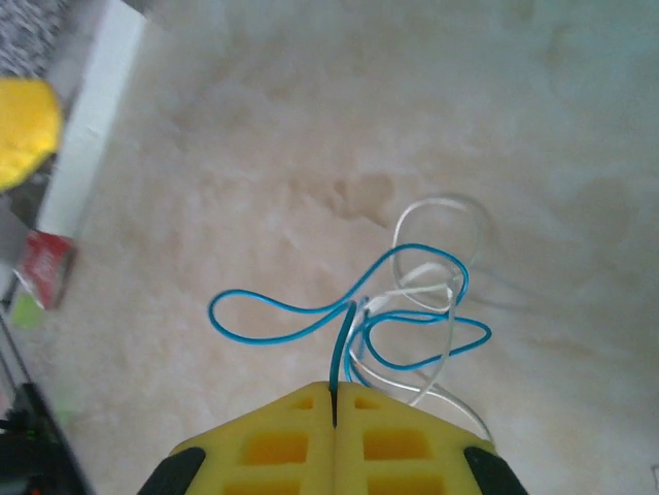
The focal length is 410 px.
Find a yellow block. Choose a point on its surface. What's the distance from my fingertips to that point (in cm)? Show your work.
Where the fingertips would meet: at (332, 405), depth ≈ 9.3 cm
Yellow block: at (31, 116), depth ≈ 19.3 cm
Ahead = object depth - fingertip depth = 19.3 - 9.3 = 10.0 cm
Right of the fingertips ≈ -14.5 cm
Down from the fingertips ≈ -10.1 cm
Straight-line distance = √(ahead² + right² + down²) = √(10.0² + (-14.5)² + (-10.1)²) = 20.3 cm
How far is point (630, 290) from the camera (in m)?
0.134
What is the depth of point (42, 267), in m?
0.470
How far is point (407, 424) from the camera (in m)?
0.071
